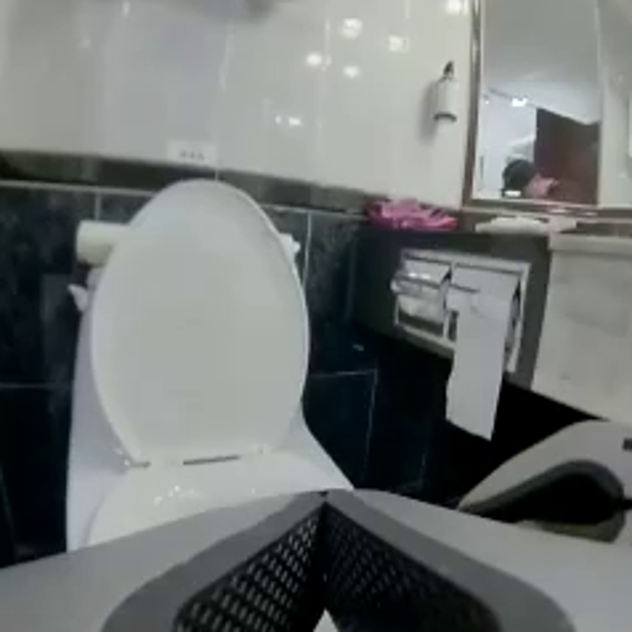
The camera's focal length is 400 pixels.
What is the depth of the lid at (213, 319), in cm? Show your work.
Physical size: about 34.6 cm
Edge pixels: (92, 328), (304, 313)
Size in the image = sqrt((304 - 92)^2 + (328 - 313)^2) = 213 px
Depth = focal length * physical size / size in the image = 400 * 34.6 / 213 = 65.0 cm
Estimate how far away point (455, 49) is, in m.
1.05
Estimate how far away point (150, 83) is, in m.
0.73
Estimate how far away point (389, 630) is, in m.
0.07
